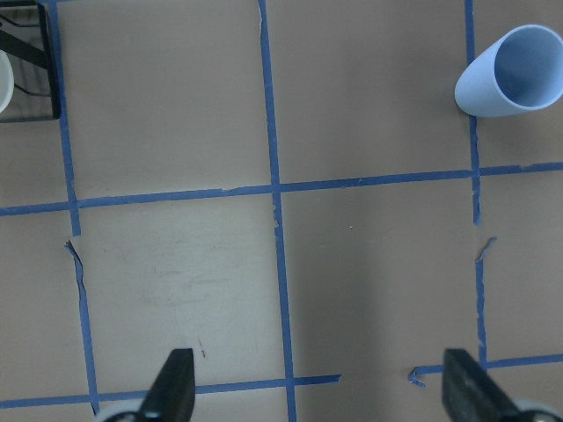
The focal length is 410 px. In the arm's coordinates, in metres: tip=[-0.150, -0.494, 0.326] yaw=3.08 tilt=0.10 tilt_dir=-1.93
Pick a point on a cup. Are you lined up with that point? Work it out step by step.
Cup: pixel (515, 78)
Going straight down, the gripper lands at: (288, 255)
Error right in the picture ~ 0.254 m
Error up in the picture ~ 0.198 m
Picture right, in the arm's axes = (cos(yaw), sin(yaw)) = (cos(3.08), sin(3.08)) = (-0.998, 0.062)
Picture up, in the arm's axes = (-sin(yaw), cos(yaw)) = (-0.062, -0.998)
Move = error right * picture right + error up * picture up = 0.254 * (-0.998, 0.062) + 0.198 * (-0.062, -0.998) = (-0.266, -0.182) m
Goal = tip + move = (-0.150, -0.494) + (-0.266, -0.182) = (-0.416, -0.676) m
Length of the move = sqrt((-0.266)**2 + (-0.182)**2) = 0.322 m
Lined up (within 0.02 m)? 0.322 >= 0.02, so no
